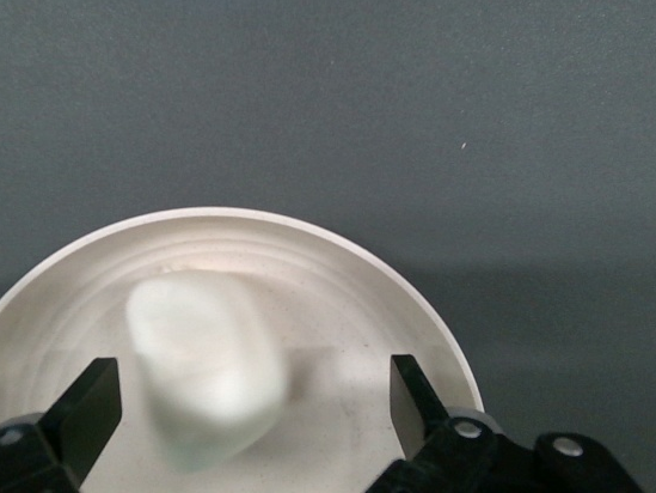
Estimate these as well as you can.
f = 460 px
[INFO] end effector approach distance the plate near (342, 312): 1.7 cm
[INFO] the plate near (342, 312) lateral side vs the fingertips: right
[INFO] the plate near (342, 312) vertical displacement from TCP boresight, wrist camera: up by 2.1 cm
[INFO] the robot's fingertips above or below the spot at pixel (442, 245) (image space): below
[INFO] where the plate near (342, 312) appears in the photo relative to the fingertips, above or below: above
